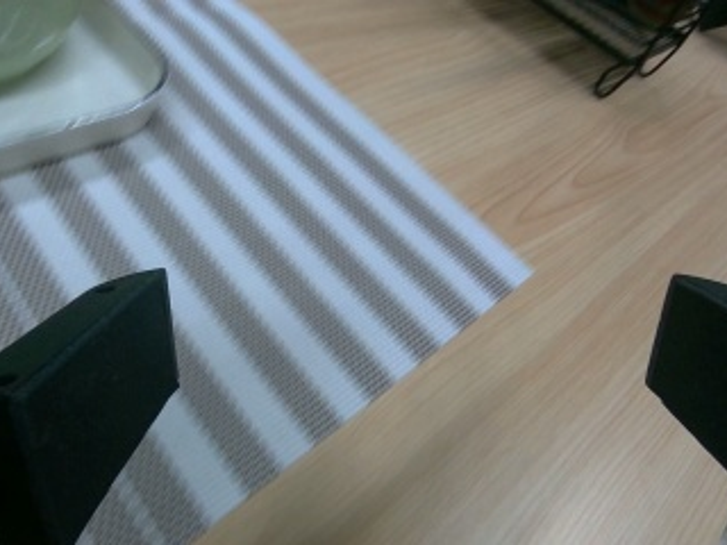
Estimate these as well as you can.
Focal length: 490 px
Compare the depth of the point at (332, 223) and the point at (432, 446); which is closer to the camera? The point at (432, 446).
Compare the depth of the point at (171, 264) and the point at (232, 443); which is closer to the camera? The point at (232, 443).
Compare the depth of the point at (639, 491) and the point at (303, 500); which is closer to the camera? The point at (303, 500).
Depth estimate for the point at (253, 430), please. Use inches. 5.7 in.
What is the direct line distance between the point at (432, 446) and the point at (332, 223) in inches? 3.6 in.
